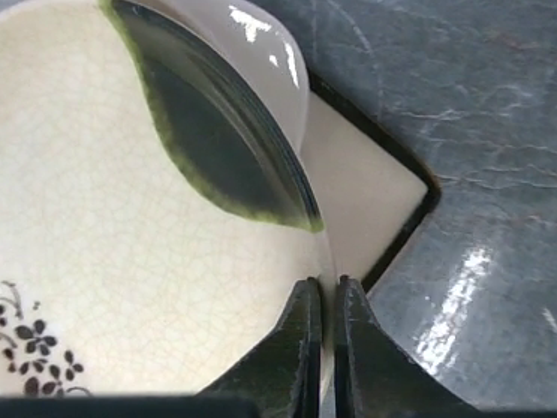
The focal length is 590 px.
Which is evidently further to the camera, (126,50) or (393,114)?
(393,114)

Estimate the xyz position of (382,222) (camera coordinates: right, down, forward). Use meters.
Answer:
(0.037, 0.005, 0.205)

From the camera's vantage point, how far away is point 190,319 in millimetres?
186

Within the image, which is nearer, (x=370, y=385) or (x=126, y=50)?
(x=370, y=385)

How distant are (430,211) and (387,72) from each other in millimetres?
54

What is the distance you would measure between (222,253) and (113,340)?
52 mm

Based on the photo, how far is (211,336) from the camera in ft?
0.60

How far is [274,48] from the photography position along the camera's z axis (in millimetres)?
175

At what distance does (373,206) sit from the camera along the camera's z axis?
8.08 inches

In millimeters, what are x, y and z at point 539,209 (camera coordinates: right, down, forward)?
(100, 0, 216)

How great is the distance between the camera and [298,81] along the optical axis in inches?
7.01

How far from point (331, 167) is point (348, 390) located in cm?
13.2

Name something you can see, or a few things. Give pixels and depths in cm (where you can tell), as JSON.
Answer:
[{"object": "cream plate", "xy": [107, 220]}, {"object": "square tan plate", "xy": [367, 174], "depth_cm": 20.4}]

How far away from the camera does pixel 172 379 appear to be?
0.19 metres

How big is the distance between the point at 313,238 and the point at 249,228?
1.23 inches

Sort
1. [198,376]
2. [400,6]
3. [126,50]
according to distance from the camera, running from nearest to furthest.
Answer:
[126,50], [198,376], [400,6]

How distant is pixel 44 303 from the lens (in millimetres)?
201

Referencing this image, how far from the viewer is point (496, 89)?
209 mm
